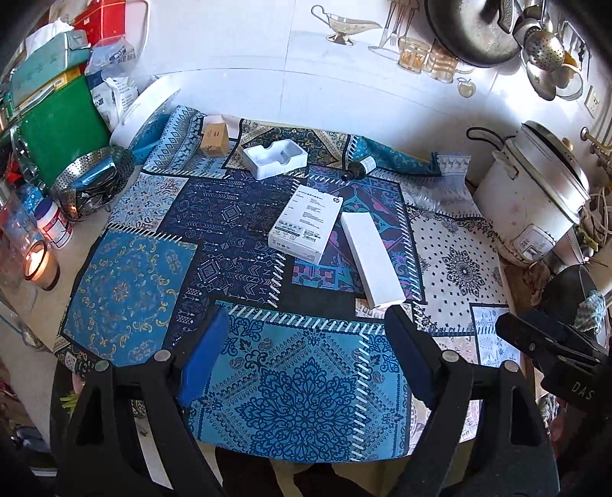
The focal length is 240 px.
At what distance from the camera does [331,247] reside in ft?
1.10

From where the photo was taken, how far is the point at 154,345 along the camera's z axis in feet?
0.70

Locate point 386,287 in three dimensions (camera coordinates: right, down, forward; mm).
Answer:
(102, 53, 289)

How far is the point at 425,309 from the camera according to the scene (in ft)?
0.96

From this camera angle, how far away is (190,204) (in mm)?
344

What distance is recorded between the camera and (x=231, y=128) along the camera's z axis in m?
0.44

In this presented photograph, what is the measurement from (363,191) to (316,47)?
0.30 meters

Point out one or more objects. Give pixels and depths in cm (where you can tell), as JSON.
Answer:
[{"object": "rice cooker", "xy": [536, 199]}, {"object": "lit candle", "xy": [39, 263]}, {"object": "small brown box", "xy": [214, 136], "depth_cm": 37.4}, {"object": "printed white carton", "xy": [305, 223], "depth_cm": 31.2}, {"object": "green box", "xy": [57, 129]}, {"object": "white plastic tray insert", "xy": [275, 158], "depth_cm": 42.2}]

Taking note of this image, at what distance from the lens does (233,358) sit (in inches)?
8.92

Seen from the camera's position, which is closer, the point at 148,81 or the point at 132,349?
the point at 132,349

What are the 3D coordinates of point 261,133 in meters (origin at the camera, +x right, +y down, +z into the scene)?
(-0.094, -0.238, 0.447)

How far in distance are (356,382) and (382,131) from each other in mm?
466

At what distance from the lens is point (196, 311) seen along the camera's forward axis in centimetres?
24.9

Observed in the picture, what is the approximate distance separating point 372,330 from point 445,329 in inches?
4.67

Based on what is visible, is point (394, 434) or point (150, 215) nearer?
point (394, 434)

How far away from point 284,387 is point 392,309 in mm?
177

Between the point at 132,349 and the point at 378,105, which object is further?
the point at 378,105

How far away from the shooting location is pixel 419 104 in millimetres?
379
